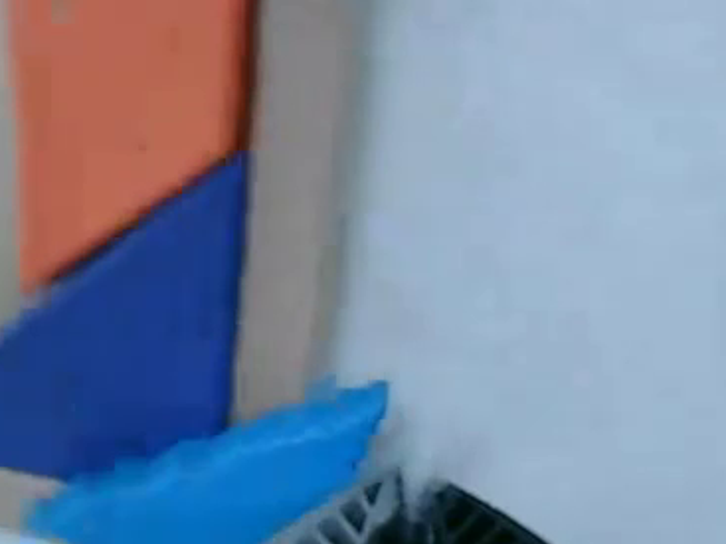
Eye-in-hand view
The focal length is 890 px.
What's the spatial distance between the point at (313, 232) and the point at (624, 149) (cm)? Around 4.0 cm.
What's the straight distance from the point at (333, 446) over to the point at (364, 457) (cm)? Around 1.2 cm.
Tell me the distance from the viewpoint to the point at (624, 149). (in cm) Around 11.0 cm.
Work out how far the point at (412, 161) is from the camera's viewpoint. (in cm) Around 11.5 cm.
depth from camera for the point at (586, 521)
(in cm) Around 12.6 cm.
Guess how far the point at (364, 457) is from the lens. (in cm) Around 12.9 cm.
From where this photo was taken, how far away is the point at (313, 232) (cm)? Around 11.3 cm.
